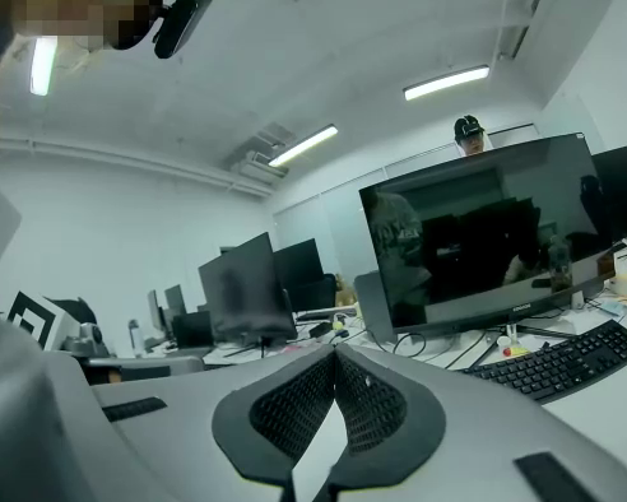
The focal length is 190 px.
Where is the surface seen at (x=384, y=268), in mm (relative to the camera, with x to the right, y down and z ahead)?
(161, 40, 419)

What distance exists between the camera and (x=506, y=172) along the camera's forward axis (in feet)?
0.89

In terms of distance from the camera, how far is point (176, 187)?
9.149 feet

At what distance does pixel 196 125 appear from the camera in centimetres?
240.0

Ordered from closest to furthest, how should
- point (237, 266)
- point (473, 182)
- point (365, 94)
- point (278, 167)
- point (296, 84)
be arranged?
point (473, 182) → point (237, 266) → point (296, 84) → point (365, 94) → point (278, 167)

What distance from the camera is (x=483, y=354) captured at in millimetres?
302

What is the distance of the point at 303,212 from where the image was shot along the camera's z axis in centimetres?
354.6

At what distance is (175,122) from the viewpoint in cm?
219.1

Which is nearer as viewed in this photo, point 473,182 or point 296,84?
point 473,182

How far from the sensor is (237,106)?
233.2 centimetres

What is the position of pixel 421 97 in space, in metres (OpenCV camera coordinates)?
(1.640, -2.471, 2.290)

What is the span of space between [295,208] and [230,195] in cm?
130.6

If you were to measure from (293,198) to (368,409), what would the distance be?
12.353 ft

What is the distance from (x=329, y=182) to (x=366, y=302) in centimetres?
297.9

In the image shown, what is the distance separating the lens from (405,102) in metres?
2.42

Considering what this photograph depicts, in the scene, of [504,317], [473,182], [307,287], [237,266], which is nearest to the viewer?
[473,182]

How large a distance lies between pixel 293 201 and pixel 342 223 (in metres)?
1.10

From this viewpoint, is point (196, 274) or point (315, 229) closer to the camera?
point (196, 274)

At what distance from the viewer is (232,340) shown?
100.5cm

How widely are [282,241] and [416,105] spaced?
3.40m

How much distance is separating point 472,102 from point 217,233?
466.8 centimetres

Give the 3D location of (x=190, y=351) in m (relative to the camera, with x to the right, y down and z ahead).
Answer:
(-0.716, 0.565, 0.953)

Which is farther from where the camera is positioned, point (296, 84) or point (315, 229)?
point (315, 229)
